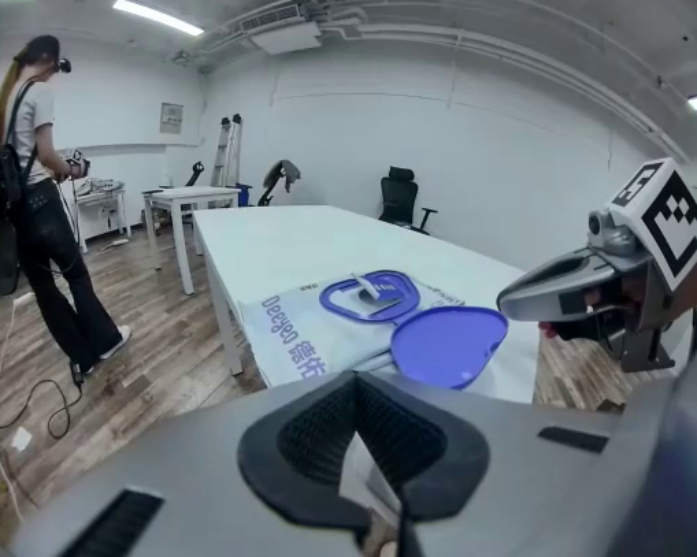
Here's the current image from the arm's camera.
Query: What's the distance to the pack @ (x=317, y=318) from the camera position? Use a full sentence.
Result: The pack @ (x=317, y=318) sits 16.4 cm from the camera.
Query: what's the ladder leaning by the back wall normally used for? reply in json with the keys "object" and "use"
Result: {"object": "ladder", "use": "climbing up to reach high places"}
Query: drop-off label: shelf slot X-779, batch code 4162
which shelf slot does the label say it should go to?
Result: the label says it should go to shelf slot X-779.
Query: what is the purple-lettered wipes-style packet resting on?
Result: the big white table
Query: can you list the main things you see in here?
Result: tables, a black chair, a ladder, a person, grippers, a packet with a purple lid
